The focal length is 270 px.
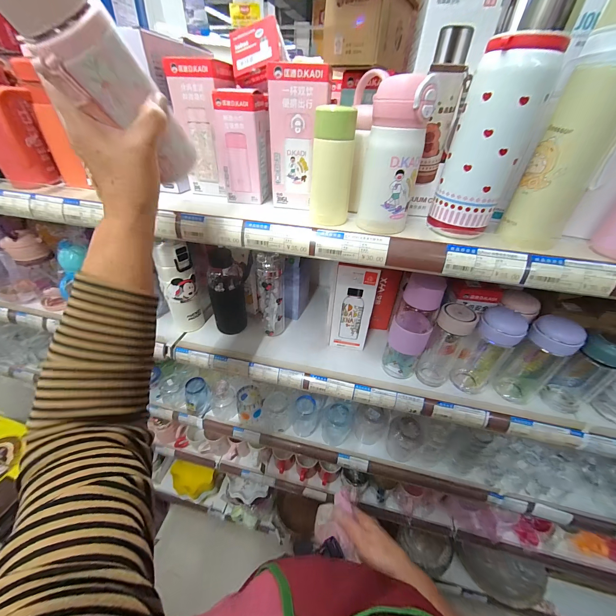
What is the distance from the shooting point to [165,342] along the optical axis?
591mm

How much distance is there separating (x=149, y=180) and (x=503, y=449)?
953mm

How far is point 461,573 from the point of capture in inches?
41.67

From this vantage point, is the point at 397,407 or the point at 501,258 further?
the point at 397,407

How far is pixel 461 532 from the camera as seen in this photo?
855 mm

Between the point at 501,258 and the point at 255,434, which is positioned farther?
the point at 255,434

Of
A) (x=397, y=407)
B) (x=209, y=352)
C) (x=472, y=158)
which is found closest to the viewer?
(x=472, y=158)

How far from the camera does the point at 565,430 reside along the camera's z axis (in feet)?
1.60

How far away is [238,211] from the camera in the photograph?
15.42 inches

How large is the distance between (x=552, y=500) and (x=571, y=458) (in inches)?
5.37

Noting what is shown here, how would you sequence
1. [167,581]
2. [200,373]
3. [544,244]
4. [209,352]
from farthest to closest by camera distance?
1. [167,581]
2. [200,373]
3. [209,352]
4. [544,244]

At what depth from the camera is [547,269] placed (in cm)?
31.0

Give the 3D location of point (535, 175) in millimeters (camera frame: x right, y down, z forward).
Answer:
(255, -149, 300)

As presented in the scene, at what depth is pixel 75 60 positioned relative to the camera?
208 mm

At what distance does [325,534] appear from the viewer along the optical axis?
0.45 meters

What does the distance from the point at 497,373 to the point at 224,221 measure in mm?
586

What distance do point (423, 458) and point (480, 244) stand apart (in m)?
0.60

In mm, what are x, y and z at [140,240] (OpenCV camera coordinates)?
(-172, -69, 274)

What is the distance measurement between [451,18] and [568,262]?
0.30 meters

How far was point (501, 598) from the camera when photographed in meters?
1.01

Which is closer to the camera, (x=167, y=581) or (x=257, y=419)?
(x=257, y=419)

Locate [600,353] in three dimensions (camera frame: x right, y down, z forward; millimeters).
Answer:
(471, 74, 431)

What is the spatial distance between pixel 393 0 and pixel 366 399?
584 millimetres
